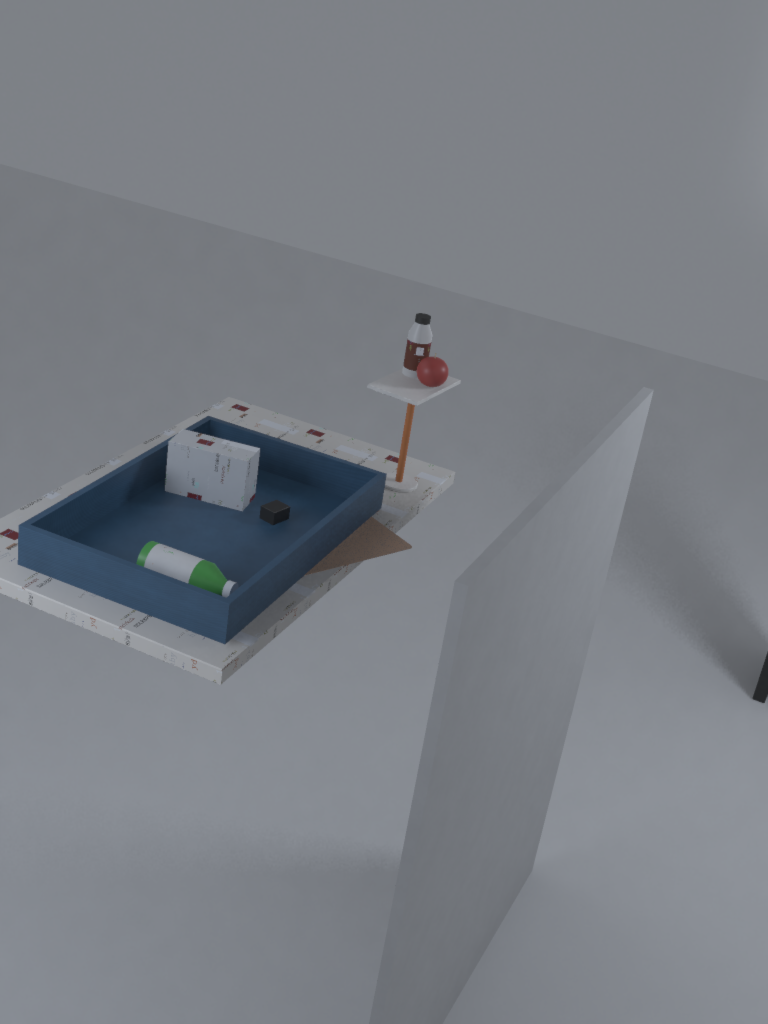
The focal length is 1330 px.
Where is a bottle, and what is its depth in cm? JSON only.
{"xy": [417, 344], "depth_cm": 259.0}
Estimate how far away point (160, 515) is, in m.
2.435
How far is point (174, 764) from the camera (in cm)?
325.7
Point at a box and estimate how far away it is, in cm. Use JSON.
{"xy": [212, 469], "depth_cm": 247.4}
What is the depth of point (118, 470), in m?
2.412
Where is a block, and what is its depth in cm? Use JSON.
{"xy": [274, 512], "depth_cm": 245.0}
